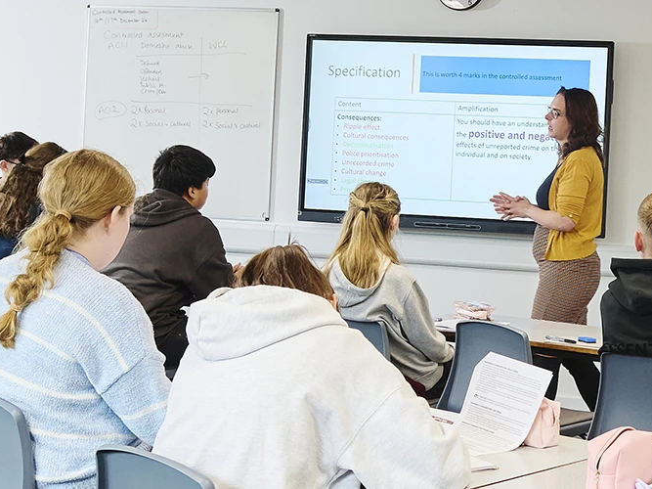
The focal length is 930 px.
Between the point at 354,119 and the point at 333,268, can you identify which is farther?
the point at 354,119

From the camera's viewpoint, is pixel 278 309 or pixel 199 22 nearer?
pixel 278 309

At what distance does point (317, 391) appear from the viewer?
1532 millimetres

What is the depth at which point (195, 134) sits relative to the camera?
575cm

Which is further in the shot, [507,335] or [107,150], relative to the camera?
[107,150]

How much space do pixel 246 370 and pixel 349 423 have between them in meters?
0.20

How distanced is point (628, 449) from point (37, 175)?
3.08 meters

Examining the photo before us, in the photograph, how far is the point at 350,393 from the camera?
1.56 m

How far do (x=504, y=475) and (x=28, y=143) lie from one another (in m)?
3.45

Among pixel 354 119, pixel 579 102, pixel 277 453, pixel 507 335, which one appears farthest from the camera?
pixel 354 119

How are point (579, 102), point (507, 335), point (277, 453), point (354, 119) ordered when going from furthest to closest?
1. point (354, 119)
2. point (579, 102)
3. point (507, 335)
4. point (277, 453)

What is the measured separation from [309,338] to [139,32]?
15.2 feet

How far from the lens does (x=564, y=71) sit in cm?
514

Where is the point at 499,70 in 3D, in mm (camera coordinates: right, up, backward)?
(985, 982, -5220)

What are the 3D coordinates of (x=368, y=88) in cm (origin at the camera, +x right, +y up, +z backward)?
(25, 91, -539)

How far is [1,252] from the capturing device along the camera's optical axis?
13.7 ft

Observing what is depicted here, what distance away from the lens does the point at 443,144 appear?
17.4 feet

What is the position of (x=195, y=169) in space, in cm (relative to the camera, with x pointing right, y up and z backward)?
(-49, 28, -348)

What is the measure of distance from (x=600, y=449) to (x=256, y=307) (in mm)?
648

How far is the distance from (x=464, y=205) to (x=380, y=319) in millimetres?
2199

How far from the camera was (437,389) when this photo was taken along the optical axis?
140 inches

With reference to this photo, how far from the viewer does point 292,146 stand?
562 cm

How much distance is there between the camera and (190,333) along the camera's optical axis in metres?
1.68
